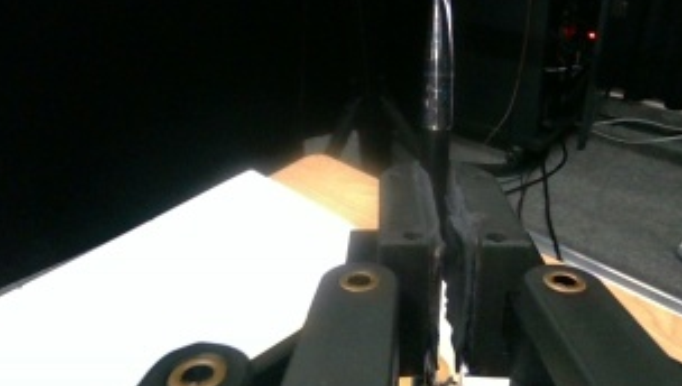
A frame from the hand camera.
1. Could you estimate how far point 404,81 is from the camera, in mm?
1639 mm
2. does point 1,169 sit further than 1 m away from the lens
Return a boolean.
false
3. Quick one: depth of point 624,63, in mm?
1863 mm
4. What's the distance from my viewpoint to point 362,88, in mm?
1510 mm
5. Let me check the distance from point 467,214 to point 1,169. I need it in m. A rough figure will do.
0.84 m
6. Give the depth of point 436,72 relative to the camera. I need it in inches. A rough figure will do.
4 in
